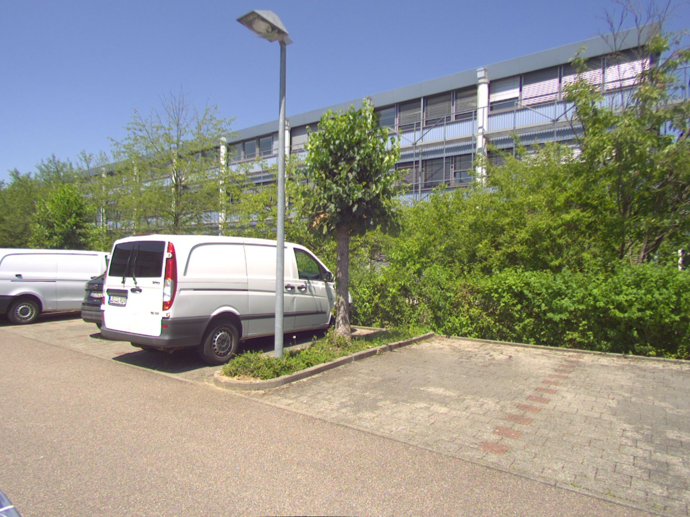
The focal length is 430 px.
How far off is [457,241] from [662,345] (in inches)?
160

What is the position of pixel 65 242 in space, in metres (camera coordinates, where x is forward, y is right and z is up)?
(13.06, -8.89, 0.50)

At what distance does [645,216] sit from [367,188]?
6.55 metres

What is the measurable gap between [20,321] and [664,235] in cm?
1456

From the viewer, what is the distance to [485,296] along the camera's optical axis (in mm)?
8649

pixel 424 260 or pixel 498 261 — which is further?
pixel 424 260

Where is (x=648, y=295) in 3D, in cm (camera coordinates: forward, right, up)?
(698, 463, -56)

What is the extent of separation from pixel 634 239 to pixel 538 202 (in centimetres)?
262

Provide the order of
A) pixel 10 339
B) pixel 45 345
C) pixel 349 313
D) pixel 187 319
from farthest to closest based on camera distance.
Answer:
pixel 10 339 > pixel 45 345 > pixel 349 313 > pixel 187 319

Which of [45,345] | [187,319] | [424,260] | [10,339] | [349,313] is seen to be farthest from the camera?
[424,260]

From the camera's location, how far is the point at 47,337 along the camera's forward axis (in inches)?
336

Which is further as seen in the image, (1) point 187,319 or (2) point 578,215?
(2) point 578,215

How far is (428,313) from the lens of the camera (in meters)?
9.25

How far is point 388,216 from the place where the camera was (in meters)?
7.46

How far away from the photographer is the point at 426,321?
924 cm

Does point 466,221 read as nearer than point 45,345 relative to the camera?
No

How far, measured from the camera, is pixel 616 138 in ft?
29.1

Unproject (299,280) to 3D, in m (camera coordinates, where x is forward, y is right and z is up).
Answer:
(7.69, -0.83, -0.39)

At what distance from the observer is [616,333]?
7179mm

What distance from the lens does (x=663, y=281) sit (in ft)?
22.9

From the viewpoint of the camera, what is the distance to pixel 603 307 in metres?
7.35

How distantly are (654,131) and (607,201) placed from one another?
1888 millimetres

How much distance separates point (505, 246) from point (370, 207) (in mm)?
4072
